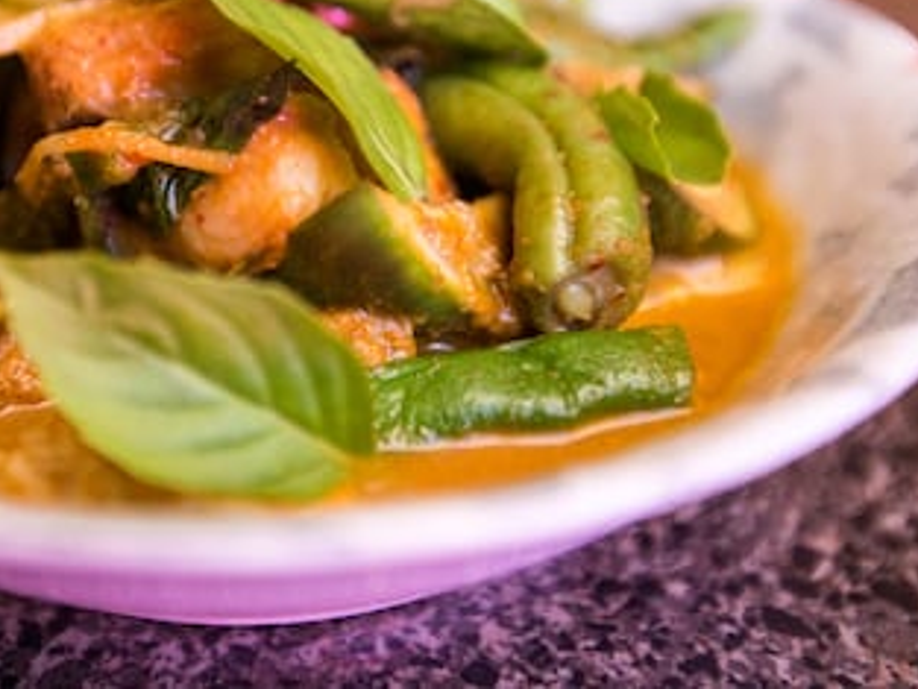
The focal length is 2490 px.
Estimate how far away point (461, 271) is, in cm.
34.3
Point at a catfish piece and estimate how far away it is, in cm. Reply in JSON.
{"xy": [136, 54], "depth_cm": 35.6}
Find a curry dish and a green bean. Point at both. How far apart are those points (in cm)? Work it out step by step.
Curry dish: pixel (244, 192), depth ≈ 33.8 cm
Green bean: pixel (532, 385), depth ≈ 33.0 cm
Gap across the image ≈ 4.6 cm
Depth gap = 33.8 − 33.0 = 0.8 cm
Straight-line distance = √(gap across the image² + depth gap²) = √(4.6² + 0.8²) = 4.7 cm
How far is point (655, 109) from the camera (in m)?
0.367
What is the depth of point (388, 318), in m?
0.341
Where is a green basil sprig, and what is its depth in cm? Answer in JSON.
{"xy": [192, 373], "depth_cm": 29.1}
